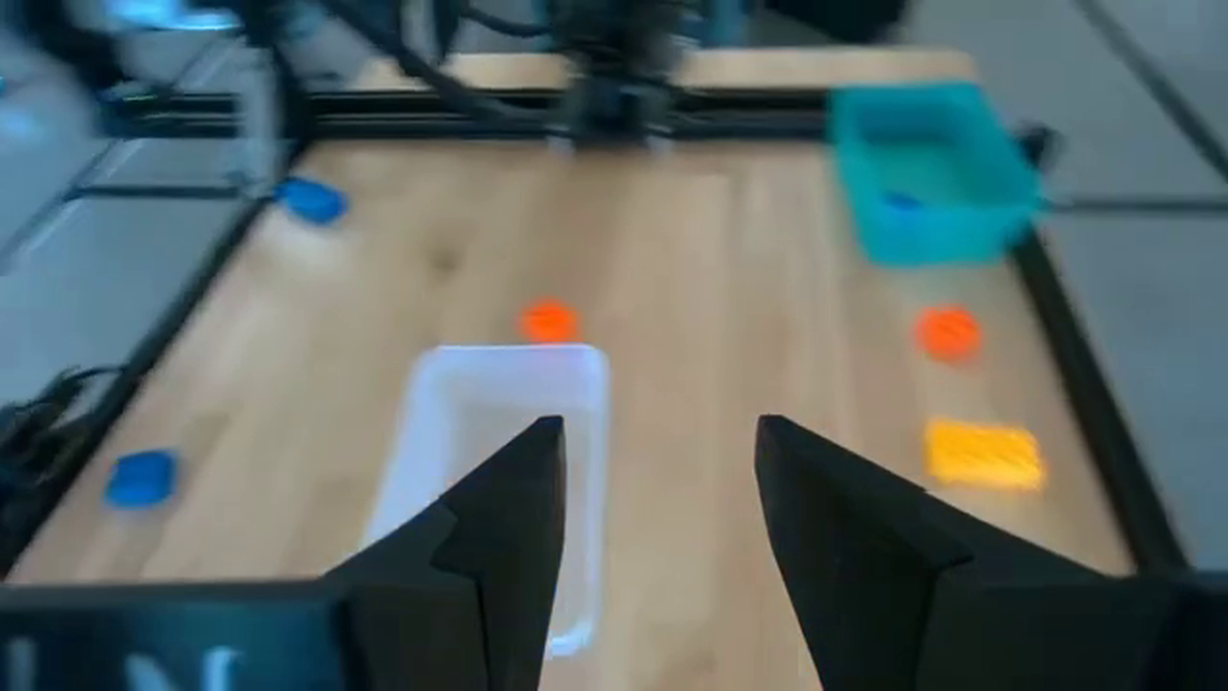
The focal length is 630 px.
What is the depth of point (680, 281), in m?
0.541
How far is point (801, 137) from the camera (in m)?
0.650
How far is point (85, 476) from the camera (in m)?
0.463
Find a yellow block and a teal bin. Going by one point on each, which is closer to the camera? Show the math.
Yellow block: at (987, 457), depth ~ 39.9 cm
Teal bin: at (941, 181), depth ~ 58.8 cm
Comparison: 39.9 < 58.8
Answer: yellow block
